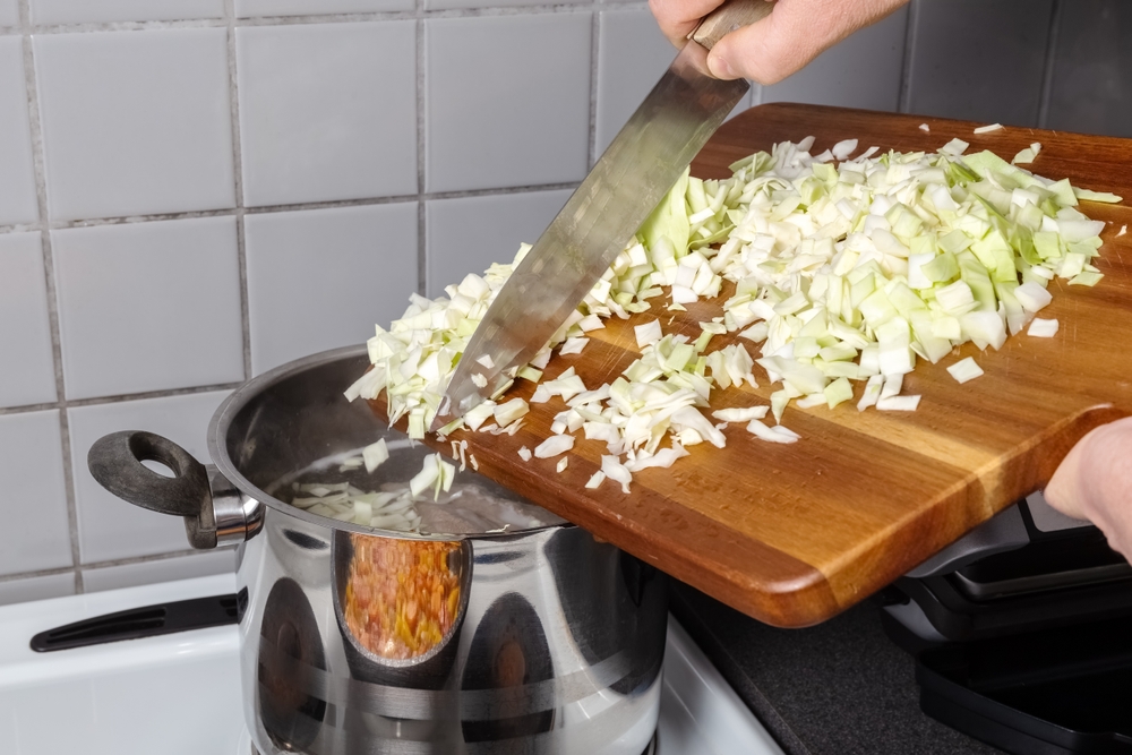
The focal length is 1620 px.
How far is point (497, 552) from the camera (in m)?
0.817
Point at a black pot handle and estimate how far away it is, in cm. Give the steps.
Location: (154, 486)
Edges: (97, 439), (215, 523)
Apparent size = √((215 - 97)² + (523 - 439)²) = 145 px
Real size ≈ 7.7 cm
Distance from the camera = focal length × real size / apparent size = 1620 × 7.7 / 145 = 86.0 cm
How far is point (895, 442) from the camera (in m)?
0.792
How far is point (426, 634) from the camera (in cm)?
83.9
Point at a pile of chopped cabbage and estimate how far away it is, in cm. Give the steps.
Location: (788, 301)
Edges: (352, 397), (1116, 199)
Apparent size = √((1116 - 352)² + (397 - 199)²) = 789 px
Real size ≈ 43.8 cm
Distance from the camera = focal length × real size / apparent size = 1620 × 43.8 / 789 = 89.9 cm
